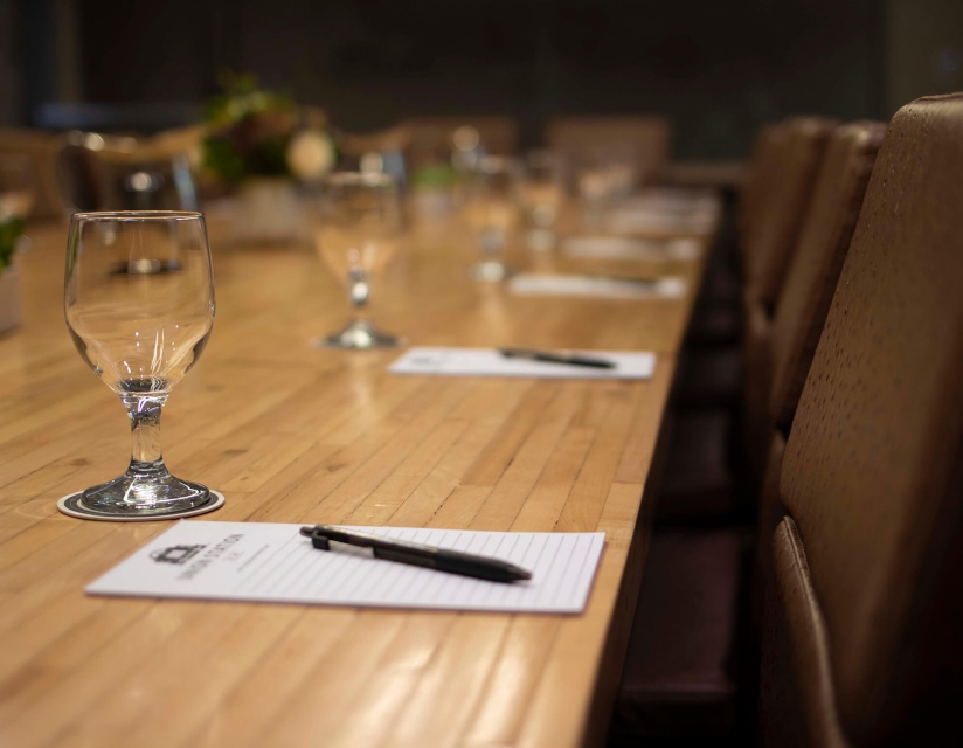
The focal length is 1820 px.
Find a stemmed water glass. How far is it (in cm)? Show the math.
Position in the image: (139, 339)
Endpoints: (137, 213), (146, 517)
Size in pixels = √((146 - 137)² + (517 - 213)²) = 304 px
True size ≈ 15.5 cm
Distance = focal length · true size / size in pixels = 1820 · 15.5 / 304 = 92.8 cm
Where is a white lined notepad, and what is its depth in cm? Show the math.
Position in the image: (353, 570)
Endpoints: (90, 584), (595, 570)
Size in pixels = √((595 - 90)² + (584 - 570)²) = 505 px
True size ≈ 23.4 cm
Distance = focal length · true size / size in pixels = 1820 · 23.4 / 505 = 84.3 cm
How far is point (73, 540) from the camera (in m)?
0.896
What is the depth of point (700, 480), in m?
1.595
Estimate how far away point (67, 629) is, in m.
0.788
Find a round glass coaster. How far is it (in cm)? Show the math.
Position in the image: (88, 513)
Endpoints: (60, 510), (223, 504)
Size in pixels = √((223 - 60)² + (510 - 504)²) = 163 px
True size ≈ 8.6 cm
Distance = focal length · true size / size in pixels = 1820 · 8.6 / 163 = 96.0 cm
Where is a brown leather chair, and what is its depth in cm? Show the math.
Position in the image: (809, 300)
Endpoints: (760, 577), (854, 122)
Size in pixels = √((854 - 760)² + (577 - 122)²) = 465 px
True size ≈ 33.5 cm
Distance = focal length · true size / size in pixels = 1820 · 33.5 / 465 = 131.1 cm
